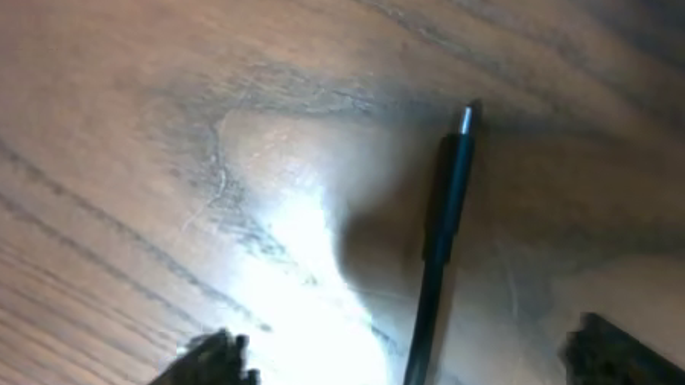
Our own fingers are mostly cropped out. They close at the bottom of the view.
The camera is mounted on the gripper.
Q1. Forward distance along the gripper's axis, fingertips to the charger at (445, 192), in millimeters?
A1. About 39 mm, forward only.

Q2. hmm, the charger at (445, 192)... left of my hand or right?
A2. Right, as far as I can tell.

